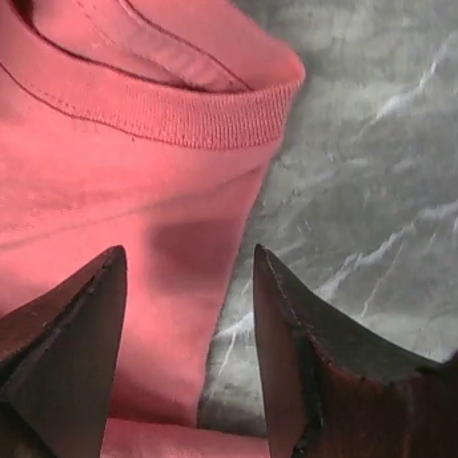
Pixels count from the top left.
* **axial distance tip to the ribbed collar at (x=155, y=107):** 2.6 centimeters
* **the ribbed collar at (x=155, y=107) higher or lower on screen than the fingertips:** higher
